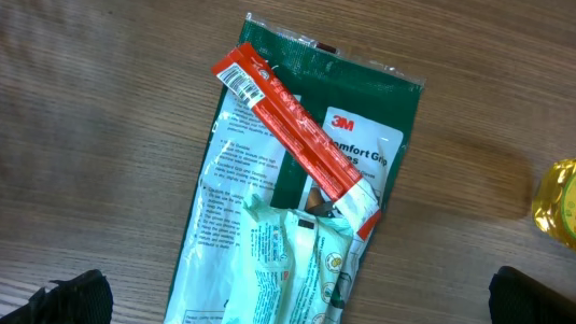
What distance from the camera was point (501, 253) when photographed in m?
0.266

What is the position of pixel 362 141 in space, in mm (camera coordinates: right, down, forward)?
(53, -15, 247)

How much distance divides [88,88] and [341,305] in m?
0.231

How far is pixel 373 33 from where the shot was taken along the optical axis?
0.265 m

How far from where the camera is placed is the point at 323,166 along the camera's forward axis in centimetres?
23.1

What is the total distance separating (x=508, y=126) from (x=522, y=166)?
0.034m

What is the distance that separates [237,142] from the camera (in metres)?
0.243

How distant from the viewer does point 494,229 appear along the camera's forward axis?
0.266 m

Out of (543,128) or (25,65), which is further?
(543,128)

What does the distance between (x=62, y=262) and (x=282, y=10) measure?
23.7cm

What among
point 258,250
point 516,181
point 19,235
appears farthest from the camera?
point 516,181

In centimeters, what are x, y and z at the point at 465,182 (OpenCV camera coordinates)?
(14.0, 1.6, 26.6)

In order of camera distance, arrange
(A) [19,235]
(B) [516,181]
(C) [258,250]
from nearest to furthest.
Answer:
(C) [258,250], (A) [19,235], (B) [516,181]

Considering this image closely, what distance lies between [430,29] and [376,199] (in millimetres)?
145

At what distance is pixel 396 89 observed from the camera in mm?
262

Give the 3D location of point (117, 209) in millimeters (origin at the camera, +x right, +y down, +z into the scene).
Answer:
(-118, 33, 250)

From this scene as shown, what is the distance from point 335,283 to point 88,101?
0.684 ft

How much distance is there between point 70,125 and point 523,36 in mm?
353

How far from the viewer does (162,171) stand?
25.3 centimetres

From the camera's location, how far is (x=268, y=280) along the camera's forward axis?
21.1 centimetres

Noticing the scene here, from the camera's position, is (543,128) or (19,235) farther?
(543,128)

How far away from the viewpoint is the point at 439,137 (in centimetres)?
26.6

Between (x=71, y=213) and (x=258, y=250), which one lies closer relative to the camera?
(x=258, y=250)
